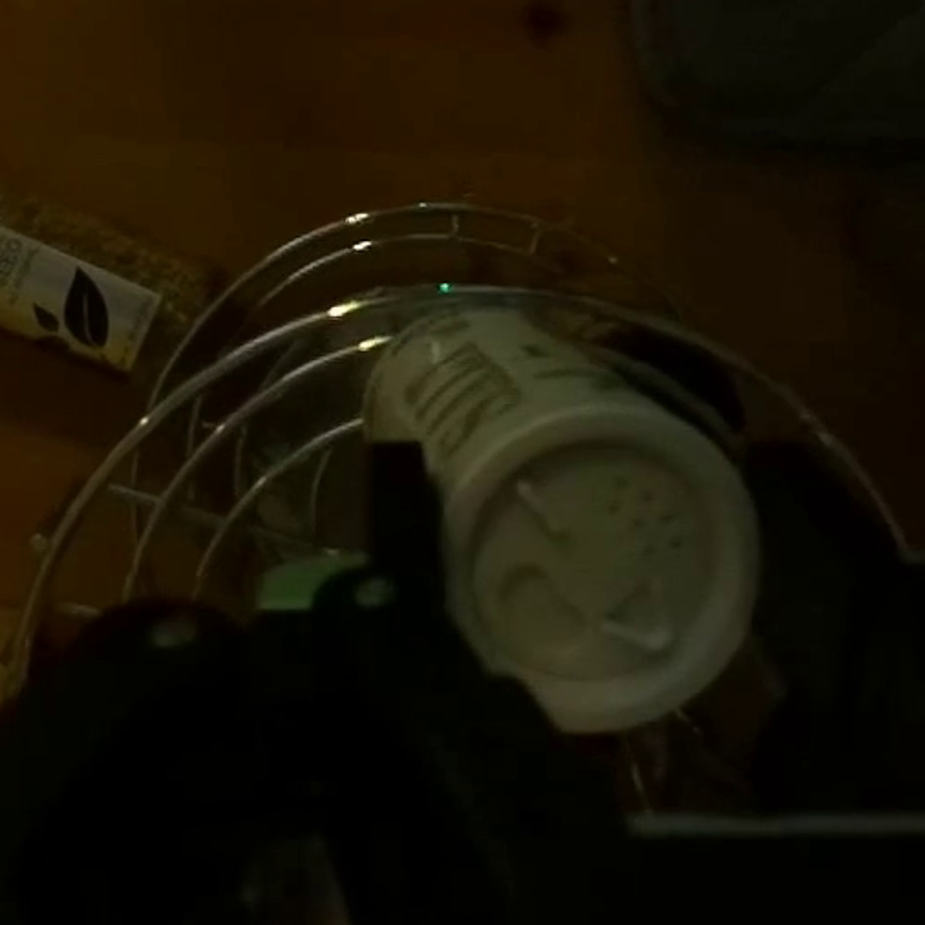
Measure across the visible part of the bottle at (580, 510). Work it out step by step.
True span ≈ 6.2 cm
Edge pixels: (491, 311), (671, 713)
Apparent span = sqrt((671 - 491)^2 + (713 - 311)^2) = 440 px
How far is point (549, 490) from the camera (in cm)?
15.9
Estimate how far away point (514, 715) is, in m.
0.10
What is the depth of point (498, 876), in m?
0.08
